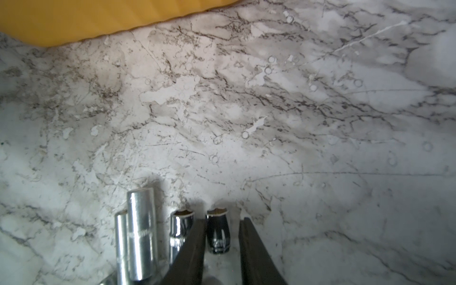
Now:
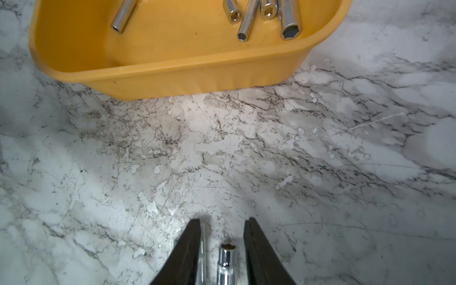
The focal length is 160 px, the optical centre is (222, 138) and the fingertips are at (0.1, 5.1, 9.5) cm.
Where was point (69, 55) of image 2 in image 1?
out of view
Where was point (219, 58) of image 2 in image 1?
out of view
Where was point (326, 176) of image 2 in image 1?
[306, 114]
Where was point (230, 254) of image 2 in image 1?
[183, 221]
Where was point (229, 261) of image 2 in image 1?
[182, 229]
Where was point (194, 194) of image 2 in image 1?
[142, 155]
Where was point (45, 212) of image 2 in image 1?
out of view
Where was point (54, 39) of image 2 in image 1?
out of view
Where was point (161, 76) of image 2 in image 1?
out of view
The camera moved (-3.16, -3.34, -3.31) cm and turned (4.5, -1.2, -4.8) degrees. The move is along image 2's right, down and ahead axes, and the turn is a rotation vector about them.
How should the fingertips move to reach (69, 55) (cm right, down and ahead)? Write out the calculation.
In image 1: out of view, so can't triangulate
Estimated depth ~ 14.9 cm
Right of the camera ~ -14.3 cm
Down from the camera ~ -7.2 cm
From the fingertips = (right, down, depth) - fingertips = (-14.3, -7.2, 14.9) - (0.1, 5.1, 9.5) = (-14.4, -12.3, 5.4) cm
Between the fingers? no
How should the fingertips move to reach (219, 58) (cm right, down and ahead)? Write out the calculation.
In image 1: out of view, so can't triangulate
Estimated depth ~ 10.4 cm
Right of the camera ~ -0.2 cm
Down from the camera ~ -4.8 cm
From the fingertips = (right, down, depth) - fingertips = (-0.2, -4.8, 10.4) - (0.1, 5.1, 9.5) = (-0.3, -9.9, 0.9) cm
Between the fingers? no
